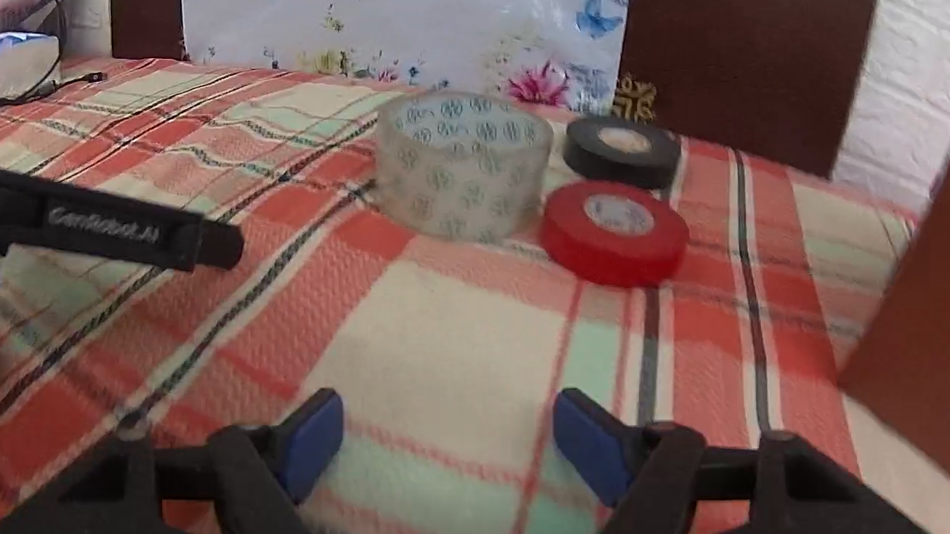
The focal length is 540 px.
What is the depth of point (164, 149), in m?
0.312
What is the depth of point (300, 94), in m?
0.405
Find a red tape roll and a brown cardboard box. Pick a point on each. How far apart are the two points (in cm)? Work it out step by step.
Red tape roll: pixel (608, 231), depth ≈ 23.9 cm
Brown cardboard box: pixel (915, 382), depth ≈ 14.7 cm
Offset across the image ≈ 12.2 cm
Depth offset = 23.9 − 14.7 = 9.2 cm
Straight-line distance = √(offset across the image² + depth offset²) = √(12.2² + 9.2²) = 15.3 cm
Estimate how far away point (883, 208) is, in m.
0.321
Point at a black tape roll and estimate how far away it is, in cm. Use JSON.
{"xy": [605, 146], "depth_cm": 31.8}
